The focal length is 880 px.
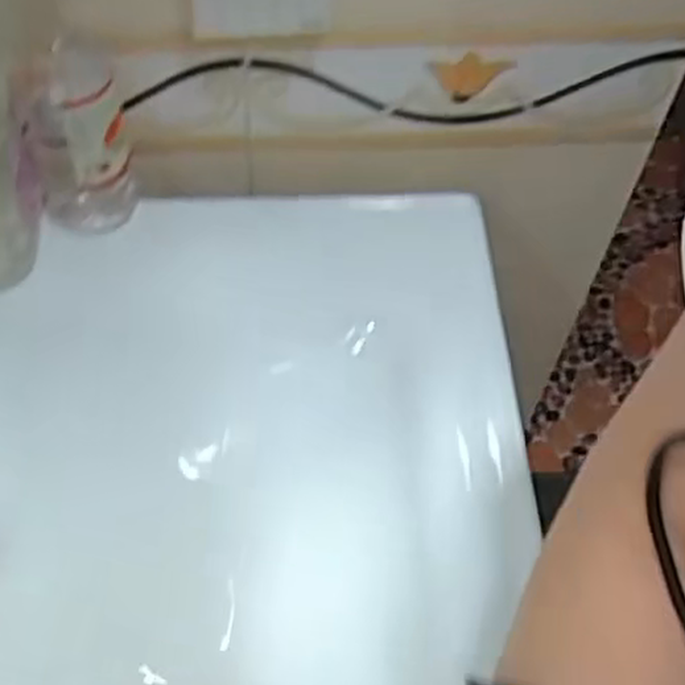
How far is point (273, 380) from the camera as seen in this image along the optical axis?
2.201ft

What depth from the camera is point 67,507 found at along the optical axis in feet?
2.082

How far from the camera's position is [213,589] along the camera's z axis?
64.3 cm

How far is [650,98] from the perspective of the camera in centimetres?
64.2

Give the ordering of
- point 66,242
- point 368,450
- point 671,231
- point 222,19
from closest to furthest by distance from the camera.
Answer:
point 222,19
point 66,242
point 368,450
point 671,231

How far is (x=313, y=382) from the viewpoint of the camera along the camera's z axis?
26.51 inches

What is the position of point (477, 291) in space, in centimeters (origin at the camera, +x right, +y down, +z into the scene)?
(9.8, -3.7, 65.3)

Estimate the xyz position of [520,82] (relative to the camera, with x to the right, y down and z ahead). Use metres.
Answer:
(0.121, -0.177, 0.620)

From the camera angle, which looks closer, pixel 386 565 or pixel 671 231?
pixel 386 565

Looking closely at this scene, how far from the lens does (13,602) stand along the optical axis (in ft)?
1.932

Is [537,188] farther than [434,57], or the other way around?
[537,188]

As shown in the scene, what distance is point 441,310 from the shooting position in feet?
2.169

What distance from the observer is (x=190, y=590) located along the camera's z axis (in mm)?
639

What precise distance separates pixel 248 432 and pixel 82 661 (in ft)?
0.673

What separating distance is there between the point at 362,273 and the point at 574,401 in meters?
1.063

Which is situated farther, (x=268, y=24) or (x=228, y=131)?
(x=228, y=131)

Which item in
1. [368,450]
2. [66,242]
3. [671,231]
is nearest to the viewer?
[66,242]

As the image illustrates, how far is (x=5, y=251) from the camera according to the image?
0.565 m

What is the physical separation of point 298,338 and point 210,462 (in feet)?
0.385

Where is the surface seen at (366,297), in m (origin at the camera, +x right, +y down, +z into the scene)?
(0.017, -0.033, 0.662)

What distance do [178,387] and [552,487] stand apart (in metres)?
1.031

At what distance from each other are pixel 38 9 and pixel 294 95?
0.177m

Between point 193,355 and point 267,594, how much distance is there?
0.190 m
